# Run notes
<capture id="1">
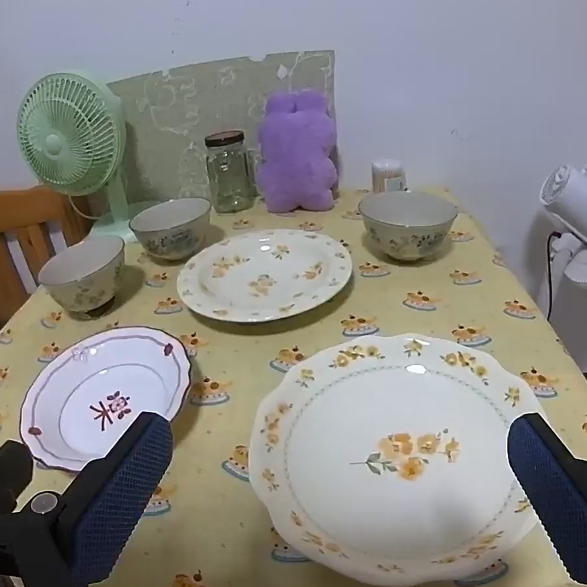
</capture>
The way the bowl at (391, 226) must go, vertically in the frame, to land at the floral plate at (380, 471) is down.
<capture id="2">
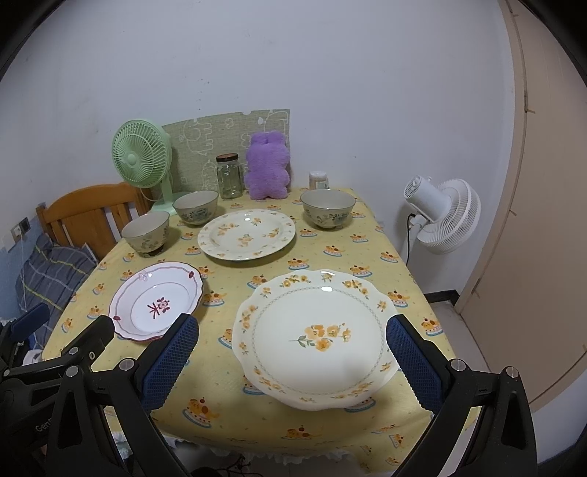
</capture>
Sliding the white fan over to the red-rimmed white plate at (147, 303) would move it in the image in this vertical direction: down.
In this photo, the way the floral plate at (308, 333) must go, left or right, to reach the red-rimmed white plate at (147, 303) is left.
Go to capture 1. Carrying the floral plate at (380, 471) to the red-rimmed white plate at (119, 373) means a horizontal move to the left in the frame.
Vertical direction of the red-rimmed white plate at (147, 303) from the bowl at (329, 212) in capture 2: down
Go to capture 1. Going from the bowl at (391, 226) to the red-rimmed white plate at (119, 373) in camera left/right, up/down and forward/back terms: 27.9 cm left, 15.8 cm down and 10.9 cm back.
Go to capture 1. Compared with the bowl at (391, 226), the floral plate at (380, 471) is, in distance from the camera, closer.
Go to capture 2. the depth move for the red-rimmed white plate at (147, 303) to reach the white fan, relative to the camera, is farther
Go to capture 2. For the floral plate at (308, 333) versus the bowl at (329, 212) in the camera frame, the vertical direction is down.
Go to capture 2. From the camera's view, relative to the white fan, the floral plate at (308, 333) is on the left.
